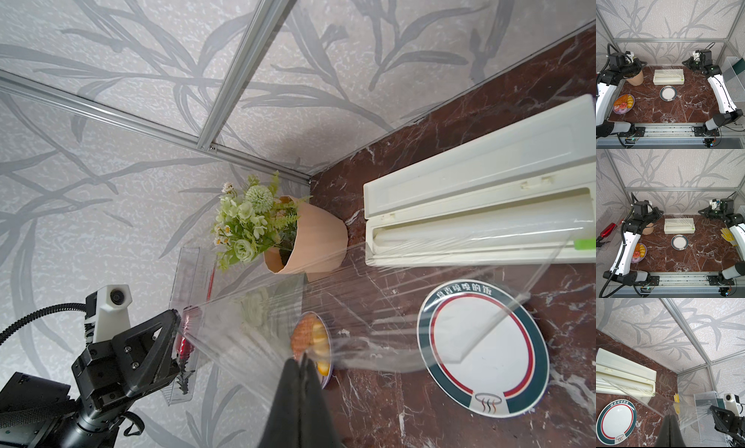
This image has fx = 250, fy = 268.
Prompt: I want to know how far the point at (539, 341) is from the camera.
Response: It's 0.331 m away.

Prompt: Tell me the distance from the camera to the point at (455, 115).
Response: Looks like 0.496 m.

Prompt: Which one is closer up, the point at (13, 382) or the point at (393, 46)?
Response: Pretty sure it's the point at (13, 382).

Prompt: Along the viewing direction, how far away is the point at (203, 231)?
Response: 0.780 m or so.

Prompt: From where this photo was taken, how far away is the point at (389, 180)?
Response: 0.502 m, roughly.

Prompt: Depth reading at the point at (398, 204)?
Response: Maybe 0.480 m.

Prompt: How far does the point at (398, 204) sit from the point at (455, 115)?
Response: Roughly 0.202 m in a straight line.

